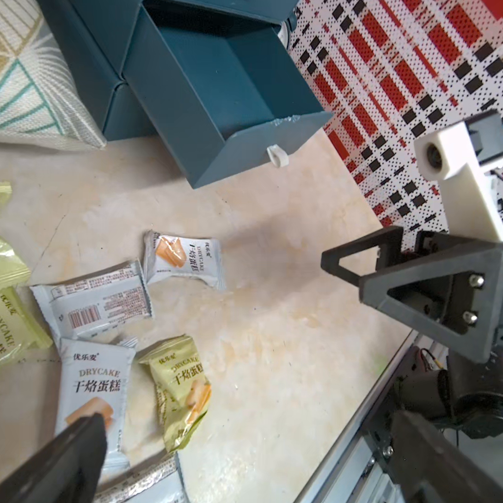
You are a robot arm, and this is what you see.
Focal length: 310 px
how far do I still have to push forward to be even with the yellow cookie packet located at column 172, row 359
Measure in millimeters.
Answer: The yellow cookie packet located at column 172, row 359: 128 millimeters.
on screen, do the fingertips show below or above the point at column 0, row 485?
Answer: In the image, the fingertips are above the point at column 0, row 485.
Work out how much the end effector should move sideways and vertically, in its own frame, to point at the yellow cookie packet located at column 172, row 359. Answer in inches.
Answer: You'd move 2.4 inches left and 3.8 inches down.
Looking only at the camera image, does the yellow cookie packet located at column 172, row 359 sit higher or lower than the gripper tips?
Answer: In the camera image, the yellow cookie packet located at column 172, row 359 appears higher than the gripper tips.
